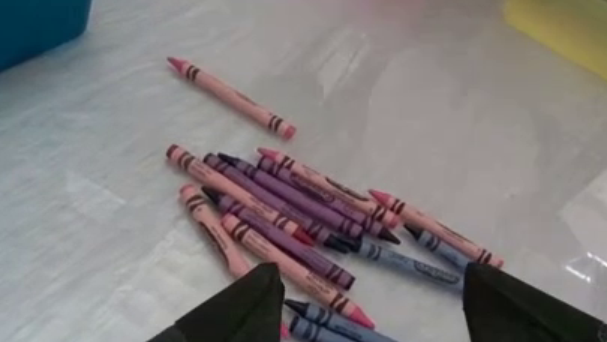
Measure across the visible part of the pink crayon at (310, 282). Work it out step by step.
Physical size ≈ 8.8 cm
Edges: (222, 220), (373, 326)
Size in the image = sqrt((373 - 222)^2 + (326 - 220)^2) = 184 px
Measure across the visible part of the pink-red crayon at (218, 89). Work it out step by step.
Physical size ≈ 9.2 cm
Edges: (168, 58), (293, 135)
Size in the image = sqrt((293 - 168)^2 + (135 - 58)^2) = 147 px
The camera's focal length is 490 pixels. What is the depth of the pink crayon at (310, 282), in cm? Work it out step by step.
Depth = focal length * physical size / size in the image = 490 * 8.8 / 184 = 23.4 cm
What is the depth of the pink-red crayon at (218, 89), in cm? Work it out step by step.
Depth = focal length * physical size / size in the image = 490 * 9.2 / 147 = 30.7 cm
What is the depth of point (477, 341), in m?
0.098
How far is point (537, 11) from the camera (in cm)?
51.9
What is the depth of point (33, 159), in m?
0.230
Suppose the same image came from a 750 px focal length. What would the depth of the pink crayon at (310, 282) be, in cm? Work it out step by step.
Depth = focal length * physical size / size in the image = 750 * 8.8 / 184 = 35.9 cm
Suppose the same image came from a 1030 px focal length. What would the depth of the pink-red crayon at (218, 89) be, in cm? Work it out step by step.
Depth = focal length * physical size / size in the image = 1030 * 9.2 / 147 = 64.5 cm
